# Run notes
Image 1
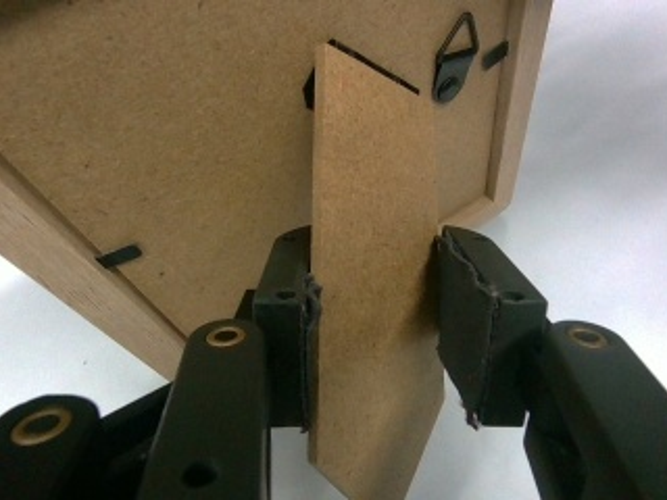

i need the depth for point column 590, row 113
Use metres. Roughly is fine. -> Roughly 0.18 metres
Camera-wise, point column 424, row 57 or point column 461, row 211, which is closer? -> Point column 424, row 57
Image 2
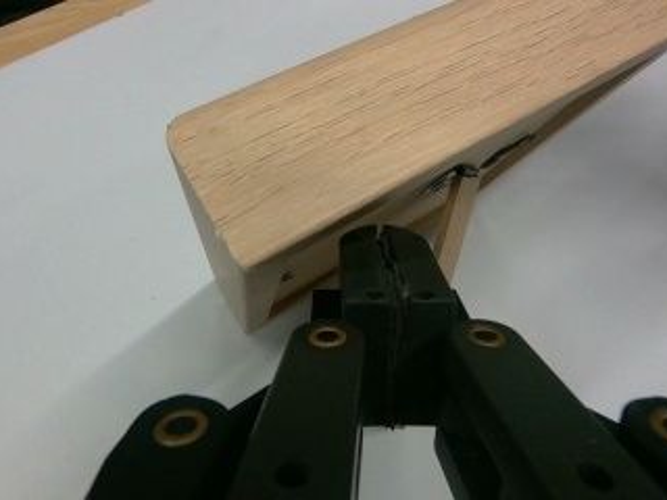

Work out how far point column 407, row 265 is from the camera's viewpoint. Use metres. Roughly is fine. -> Roughly 0.09 metres
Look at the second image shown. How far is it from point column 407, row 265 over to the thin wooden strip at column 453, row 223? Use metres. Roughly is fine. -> Roughly 0.05 metres
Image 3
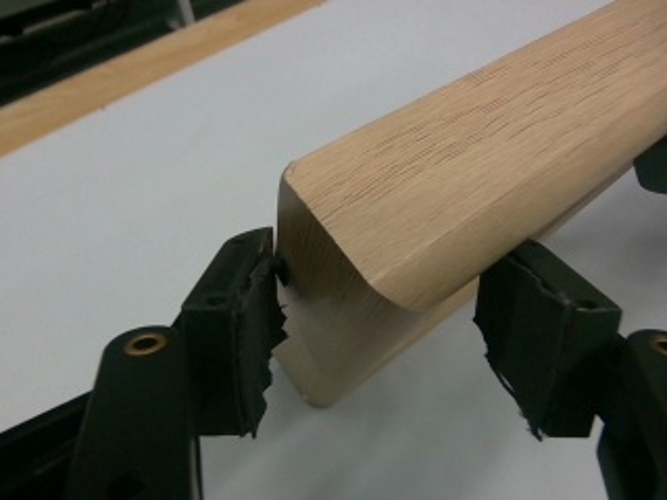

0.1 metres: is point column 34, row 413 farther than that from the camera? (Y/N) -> Y
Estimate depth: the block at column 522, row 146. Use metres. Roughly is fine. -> Roughly 0.08 metres
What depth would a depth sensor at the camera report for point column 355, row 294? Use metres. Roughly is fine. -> Roughly 0.08 metres
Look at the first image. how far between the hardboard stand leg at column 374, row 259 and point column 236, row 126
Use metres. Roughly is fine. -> Roughly 0.04 metres
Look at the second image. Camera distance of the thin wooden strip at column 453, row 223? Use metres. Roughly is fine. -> Roughly 0.13 metres
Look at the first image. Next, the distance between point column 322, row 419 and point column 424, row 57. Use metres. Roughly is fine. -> Roughly 0.08 metres
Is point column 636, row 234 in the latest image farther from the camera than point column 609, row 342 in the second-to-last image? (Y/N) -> Y
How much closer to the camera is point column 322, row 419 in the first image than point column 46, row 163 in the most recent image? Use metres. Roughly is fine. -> 0.20 metres
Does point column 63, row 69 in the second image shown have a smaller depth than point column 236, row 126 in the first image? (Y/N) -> N
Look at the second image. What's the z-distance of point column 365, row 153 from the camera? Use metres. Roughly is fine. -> Roughly 0.08 metres
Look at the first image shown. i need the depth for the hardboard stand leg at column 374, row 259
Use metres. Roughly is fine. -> Roughly 0.08 metres
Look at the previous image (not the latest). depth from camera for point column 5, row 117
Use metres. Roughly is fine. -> Roughly 0.26 metres
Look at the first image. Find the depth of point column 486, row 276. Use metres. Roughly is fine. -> Roughly 0.07 metres
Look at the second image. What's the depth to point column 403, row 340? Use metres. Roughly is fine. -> Roughly 0.08 metres
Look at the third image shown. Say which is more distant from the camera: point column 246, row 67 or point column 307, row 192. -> Point column 246, row 67
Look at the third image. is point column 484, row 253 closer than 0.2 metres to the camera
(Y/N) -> Y
